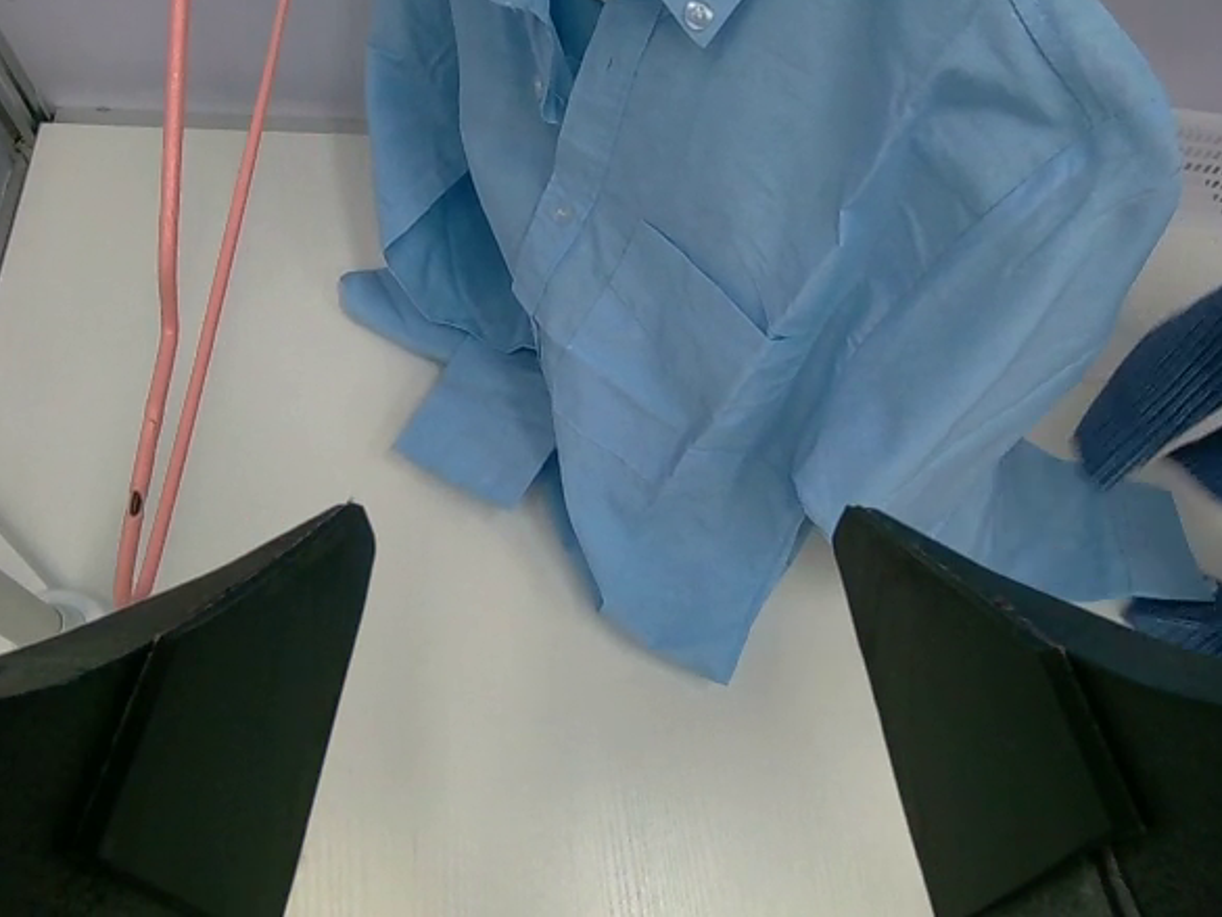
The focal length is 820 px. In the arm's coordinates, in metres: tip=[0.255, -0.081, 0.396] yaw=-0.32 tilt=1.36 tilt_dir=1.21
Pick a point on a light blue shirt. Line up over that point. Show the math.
Light blue shirt: pixel (765, 237)
Going straight down, the gripper lands at: (502, 758)
Offset right in the image ≈ 0.096 m
Offset up in the image ≈ 0.203 m
Image right, in the arm's axes = (cos(yaw), sin(yaw)) = (cos(-0.32), sin(-0.32)) = (0.949, -0.315)
Image up, in the arm's axes = (-sin(yaw), cos(yaw)) = (0.315, 0.949)
Move = offset right × image right + offset up × image up = 0.096 × (0.949, -0.315) + 0.203 × (0.315, 0.949) = (0.155, 0.162) m
Goal = tip + move = (0.255, -0.081) + (0.155, 0.162) = (0.410, 0.081) m
Distance to move = √(0.155² + 0.162²) = 0.224 m
Lined up before moving (within 0.02 m)? 0.224 ≥ 0.02, so no
